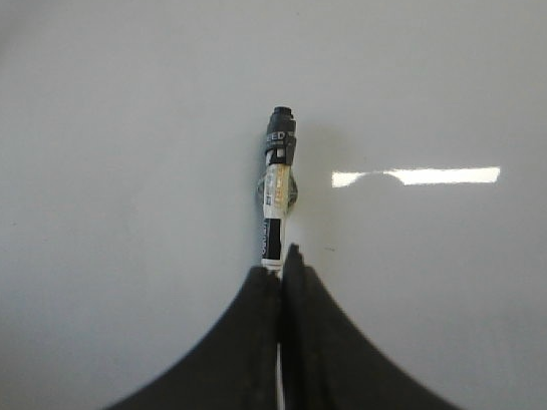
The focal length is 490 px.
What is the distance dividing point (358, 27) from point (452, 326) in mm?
230

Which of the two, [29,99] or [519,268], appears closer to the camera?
[519,268]

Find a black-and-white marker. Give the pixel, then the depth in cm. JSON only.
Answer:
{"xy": [278, 185], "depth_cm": 33.4}

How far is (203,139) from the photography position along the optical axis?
1.214ft

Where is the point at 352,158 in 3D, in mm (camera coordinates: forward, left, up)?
(363, -59, 34)

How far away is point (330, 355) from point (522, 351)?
0.327 m

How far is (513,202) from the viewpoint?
35.4cm

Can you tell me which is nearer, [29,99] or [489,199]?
[489,199]

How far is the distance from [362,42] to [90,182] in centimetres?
23.0

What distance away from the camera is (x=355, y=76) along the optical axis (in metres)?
0.366

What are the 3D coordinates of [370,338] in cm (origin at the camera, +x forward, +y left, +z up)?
(35.6, -7.0, -9.6)

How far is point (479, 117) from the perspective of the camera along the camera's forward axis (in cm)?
35.9

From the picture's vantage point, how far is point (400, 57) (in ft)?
1.196

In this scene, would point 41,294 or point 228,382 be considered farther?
point 41,294

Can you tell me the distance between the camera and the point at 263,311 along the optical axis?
9.9cm

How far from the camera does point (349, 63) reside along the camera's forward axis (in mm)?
367

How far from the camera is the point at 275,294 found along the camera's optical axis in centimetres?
10.7

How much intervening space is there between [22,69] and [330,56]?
0.235 metres
